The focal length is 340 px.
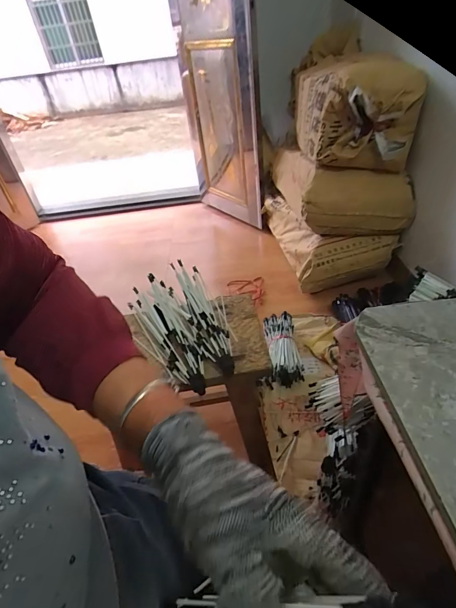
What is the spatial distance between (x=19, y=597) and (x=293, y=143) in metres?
2.024

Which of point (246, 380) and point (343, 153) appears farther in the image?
point (343, 153)

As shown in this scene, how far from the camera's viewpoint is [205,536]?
165 millimetres

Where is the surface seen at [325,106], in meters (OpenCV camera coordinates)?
(0.329, -0.666, 1.164)

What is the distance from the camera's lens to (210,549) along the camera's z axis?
0.531 feet

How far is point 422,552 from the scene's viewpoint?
47.7cm

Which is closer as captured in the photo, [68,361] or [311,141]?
[68,361]

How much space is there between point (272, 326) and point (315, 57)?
1361 mm

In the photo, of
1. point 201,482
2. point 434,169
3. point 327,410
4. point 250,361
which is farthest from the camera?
point 434,169

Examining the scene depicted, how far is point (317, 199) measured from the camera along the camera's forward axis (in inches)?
50.64

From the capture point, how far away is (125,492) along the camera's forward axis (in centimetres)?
37.0

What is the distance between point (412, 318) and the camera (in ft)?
1.114

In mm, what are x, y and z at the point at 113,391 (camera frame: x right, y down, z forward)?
(-81, 62, 243)

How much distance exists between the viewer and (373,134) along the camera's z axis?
1.151 meters

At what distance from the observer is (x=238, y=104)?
2.358 metres

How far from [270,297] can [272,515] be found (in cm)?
143.9

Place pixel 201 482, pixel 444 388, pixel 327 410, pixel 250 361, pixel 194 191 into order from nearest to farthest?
pixel 201 482 → pixel 444 388 → pixel 250 361 → pixel 327 410 → pixel 194 191

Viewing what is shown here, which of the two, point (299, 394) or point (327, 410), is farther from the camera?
point (299, 394)

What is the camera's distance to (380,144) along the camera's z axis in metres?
1.177

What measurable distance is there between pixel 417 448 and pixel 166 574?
0.243m

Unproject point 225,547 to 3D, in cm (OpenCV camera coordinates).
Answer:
(-0.1, 11.4, 16.2)

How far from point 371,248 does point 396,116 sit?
501 mm

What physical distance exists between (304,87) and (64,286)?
1450 millimetres
